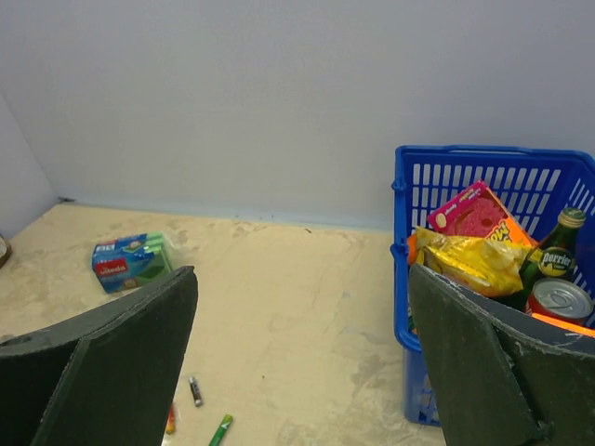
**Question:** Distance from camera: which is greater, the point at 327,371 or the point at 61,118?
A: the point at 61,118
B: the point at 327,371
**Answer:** A

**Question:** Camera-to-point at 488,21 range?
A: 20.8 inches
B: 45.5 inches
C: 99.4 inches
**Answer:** A

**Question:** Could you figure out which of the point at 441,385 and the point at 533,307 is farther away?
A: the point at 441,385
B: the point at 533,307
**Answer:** B

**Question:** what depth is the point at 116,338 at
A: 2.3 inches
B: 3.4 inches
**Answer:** B

